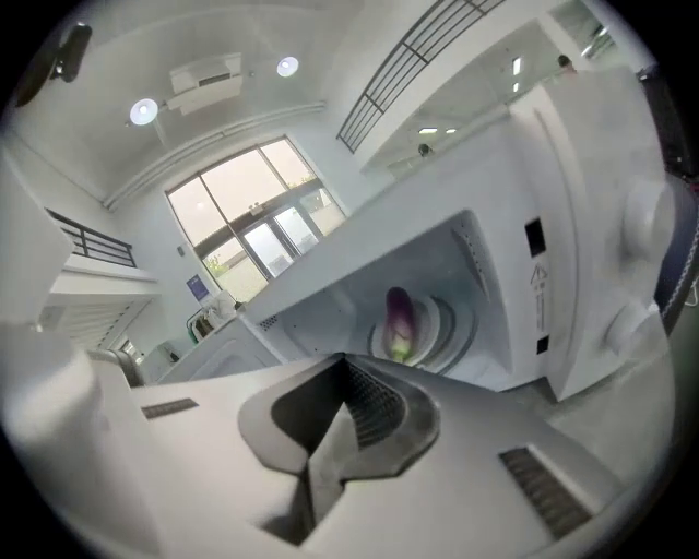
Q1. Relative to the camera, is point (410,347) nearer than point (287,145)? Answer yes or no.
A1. yes

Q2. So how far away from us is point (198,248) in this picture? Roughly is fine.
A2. 2.81 meters

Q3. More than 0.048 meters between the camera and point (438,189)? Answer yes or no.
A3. yes

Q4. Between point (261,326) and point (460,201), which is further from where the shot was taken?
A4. point (261,326)

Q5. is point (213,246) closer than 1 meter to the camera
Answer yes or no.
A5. no

